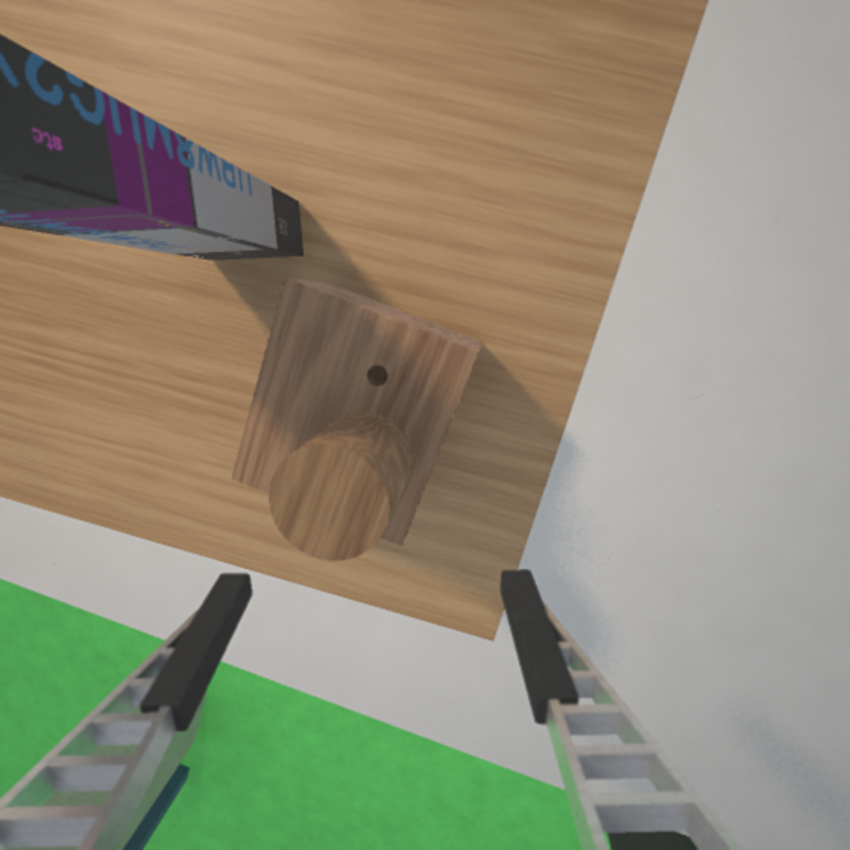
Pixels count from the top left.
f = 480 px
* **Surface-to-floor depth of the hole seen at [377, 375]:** 0.8 cm
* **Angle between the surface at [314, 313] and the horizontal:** 0°
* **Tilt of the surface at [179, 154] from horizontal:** 90°
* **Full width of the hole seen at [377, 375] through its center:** 0.9 cm
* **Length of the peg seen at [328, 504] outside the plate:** 5.0 cm
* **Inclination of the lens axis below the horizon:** 74°
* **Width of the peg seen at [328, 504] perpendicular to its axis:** 4.0 cm
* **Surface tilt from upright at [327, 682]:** 90°
